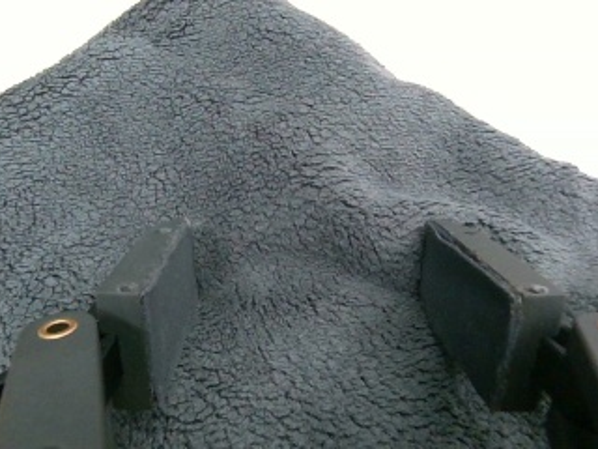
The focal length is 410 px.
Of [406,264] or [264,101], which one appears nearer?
[406,264]

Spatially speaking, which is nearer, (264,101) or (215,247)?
(215,247)

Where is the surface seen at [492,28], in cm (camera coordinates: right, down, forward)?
(9.6, -9.7, 20.6)

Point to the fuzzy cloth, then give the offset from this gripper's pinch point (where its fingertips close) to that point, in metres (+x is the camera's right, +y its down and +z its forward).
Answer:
(255,120), offset (-0.017, -0.040, 0.019)

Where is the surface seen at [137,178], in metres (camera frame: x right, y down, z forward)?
(-0.050, -0.014, 0.123)

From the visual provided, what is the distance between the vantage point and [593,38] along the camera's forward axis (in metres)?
0.209

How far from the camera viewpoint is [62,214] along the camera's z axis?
11.1 cm

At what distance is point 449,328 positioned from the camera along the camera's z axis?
0.294 ft

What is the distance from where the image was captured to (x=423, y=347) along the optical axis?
0.094 meters

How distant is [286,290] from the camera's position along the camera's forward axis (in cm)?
10.2

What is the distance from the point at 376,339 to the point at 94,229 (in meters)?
0.080

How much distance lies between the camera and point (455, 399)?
8.8 centimetres

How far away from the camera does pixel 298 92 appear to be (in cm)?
14.1

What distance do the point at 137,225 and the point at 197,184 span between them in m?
0.022

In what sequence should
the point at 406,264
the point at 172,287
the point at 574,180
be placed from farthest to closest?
the point at 574,180, the point at 406,264, the point at 172,287

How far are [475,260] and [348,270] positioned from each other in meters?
0.034

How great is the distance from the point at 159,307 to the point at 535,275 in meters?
0.069

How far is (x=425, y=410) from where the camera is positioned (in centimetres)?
8.7
